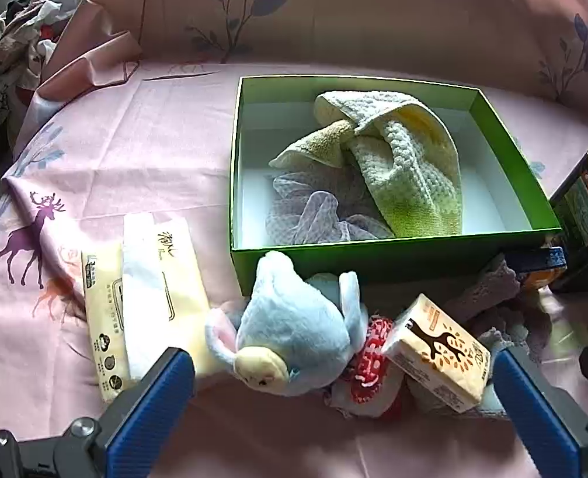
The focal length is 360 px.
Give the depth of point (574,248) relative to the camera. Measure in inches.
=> Around 10 inches.
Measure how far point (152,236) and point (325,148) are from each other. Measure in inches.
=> Straight line: 6 inches.
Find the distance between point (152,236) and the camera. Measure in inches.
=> The depth is 10 inches.
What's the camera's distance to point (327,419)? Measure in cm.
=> Estimated at 23 centimeters.
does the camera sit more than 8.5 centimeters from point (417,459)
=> yes
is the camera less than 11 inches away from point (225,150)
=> no
